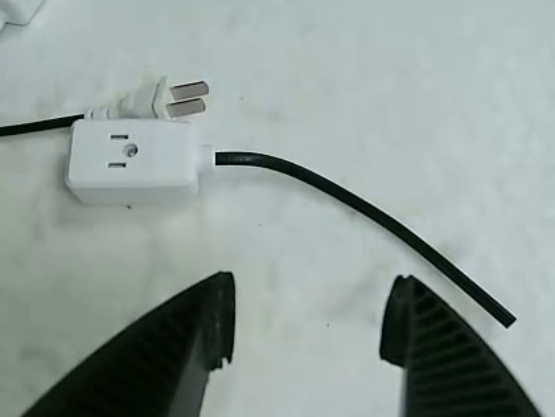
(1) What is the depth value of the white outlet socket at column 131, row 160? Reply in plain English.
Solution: Close to 0.221 metres.
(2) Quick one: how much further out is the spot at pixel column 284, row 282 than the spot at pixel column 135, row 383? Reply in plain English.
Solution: That's about 0.123 metres.
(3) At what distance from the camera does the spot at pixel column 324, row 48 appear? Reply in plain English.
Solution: Around 0.261 metres.
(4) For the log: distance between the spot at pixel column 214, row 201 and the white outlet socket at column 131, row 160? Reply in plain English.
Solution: Just about 0.036 metres.
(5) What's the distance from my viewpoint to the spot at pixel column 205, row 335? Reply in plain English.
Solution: The depth is 0.118 metres.
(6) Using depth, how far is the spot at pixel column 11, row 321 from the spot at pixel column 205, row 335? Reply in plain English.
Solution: I'd say 0.133 metres.
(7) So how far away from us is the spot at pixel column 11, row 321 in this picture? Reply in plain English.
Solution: Depth: 0.220 metres.
